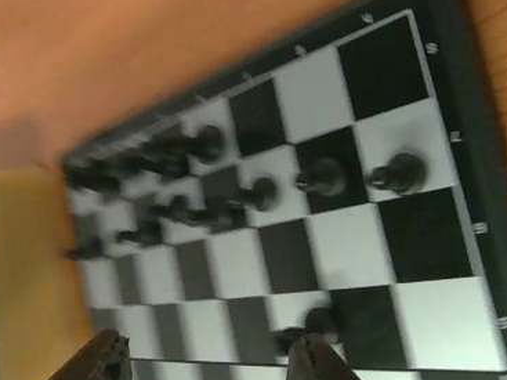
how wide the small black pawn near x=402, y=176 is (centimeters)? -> 1.3
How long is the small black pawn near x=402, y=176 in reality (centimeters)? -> 1.8
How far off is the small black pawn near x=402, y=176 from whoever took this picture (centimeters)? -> 19.0
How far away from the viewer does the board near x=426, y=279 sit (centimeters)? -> 19.4
